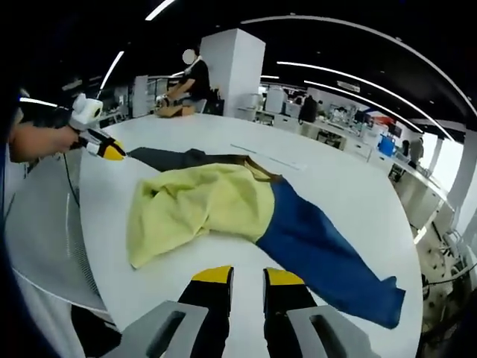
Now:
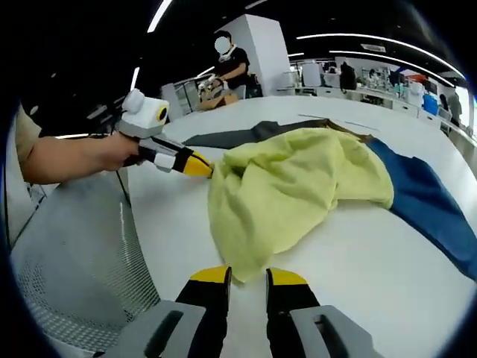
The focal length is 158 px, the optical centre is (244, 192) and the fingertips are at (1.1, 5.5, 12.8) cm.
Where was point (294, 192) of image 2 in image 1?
[176, 217]
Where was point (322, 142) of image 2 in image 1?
[216, 181]
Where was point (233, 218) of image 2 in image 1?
[138, 227]
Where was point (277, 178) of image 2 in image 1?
[174, 204]
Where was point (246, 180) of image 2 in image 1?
[152, 202]
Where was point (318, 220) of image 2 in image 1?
[184, 241]
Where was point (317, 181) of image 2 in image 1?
[193, 213]
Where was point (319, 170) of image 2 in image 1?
[197, 204]
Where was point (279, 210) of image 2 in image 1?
[162, 228]
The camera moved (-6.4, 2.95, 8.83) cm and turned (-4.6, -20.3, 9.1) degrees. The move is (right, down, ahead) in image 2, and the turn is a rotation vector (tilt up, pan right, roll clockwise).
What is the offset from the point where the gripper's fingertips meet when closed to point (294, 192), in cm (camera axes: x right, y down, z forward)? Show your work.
Match in image 1: (176, 217)
Lens distortion: too large to triangulate
Depth by eye ≈ 15.6 cm
Right of the camera = (x - centre x) * depth / focal length = (294 - 244) * 15.6 / 158 = 4.9 cm
Down from the camera = (y - centre y) * depth / focal length = (192 - 192) * 15.6 / 158 = 0.0 cm
Offset = (right, down, depth) - fingertips = (4.9, 0.0, 15.6) - (1.1, 5.5, 12.8) = (3.8, -5.5, 2.8) cm
Between the fingers? no
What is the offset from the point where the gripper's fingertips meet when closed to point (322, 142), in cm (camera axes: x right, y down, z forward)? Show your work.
Match in image 1: (216, 181)
Lens distortion: too large to triangulate
Depth by eye ≈ 18.0 cm
Right of the camera ≈ 10.1 cm
Down from the camera ≈ -6.5 cm
Offset = (right, down, depth) - fingertips = (10.1, -6.5, 18.0) - (1.1, 5.5, 12.8) = (9.0, -12.0, 5.2) cm
Between the fingers? no
